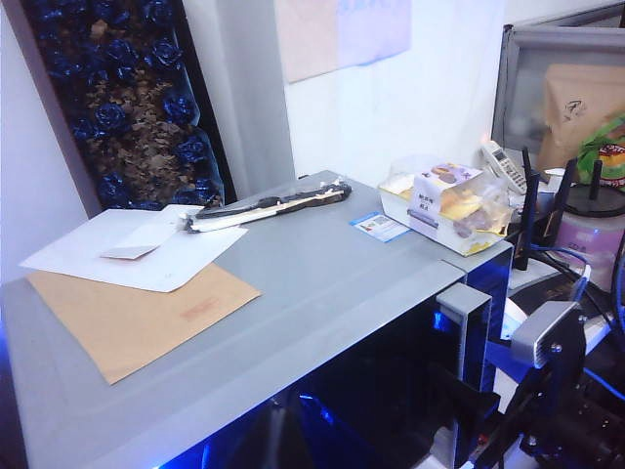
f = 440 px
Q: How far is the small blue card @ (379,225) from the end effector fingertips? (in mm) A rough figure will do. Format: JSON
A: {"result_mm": 431}
